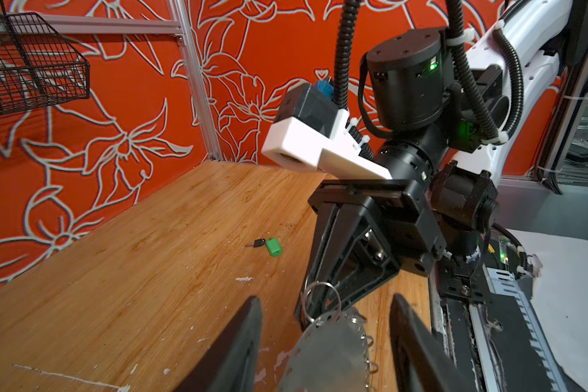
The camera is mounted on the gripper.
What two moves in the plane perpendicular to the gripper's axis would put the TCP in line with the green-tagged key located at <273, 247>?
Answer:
left: 9.3 centimeters, then down: 24.5 centimeters
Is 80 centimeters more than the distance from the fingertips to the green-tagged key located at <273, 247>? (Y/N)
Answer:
Y
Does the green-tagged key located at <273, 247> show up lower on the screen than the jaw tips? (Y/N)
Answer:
N
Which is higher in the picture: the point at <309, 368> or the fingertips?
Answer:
the fingertips
